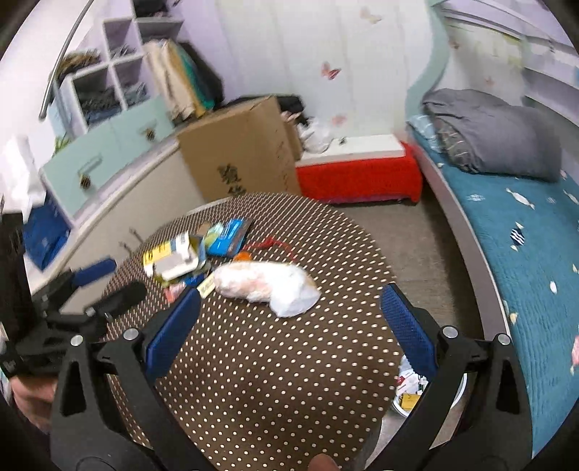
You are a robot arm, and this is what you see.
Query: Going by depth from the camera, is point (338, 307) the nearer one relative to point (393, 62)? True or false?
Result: True.
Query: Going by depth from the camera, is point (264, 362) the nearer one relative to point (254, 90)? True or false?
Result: True.
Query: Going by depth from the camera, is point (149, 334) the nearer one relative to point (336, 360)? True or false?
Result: True.
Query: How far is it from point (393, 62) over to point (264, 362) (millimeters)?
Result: It's about 1622mm.
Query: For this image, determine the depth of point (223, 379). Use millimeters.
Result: Roughly 196mm from the viewpoint.
